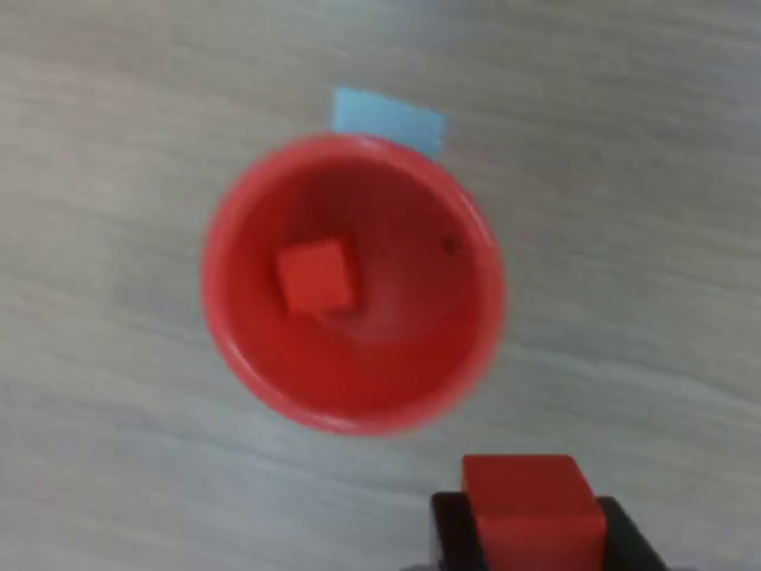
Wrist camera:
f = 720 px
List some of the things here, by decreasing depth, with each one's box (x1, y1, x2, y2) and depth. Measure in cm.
- red bowl: [202, 134, 505, 434], 29.3 cm
- blue tape piece: [332, 87, 445, 158], 28.3 cm

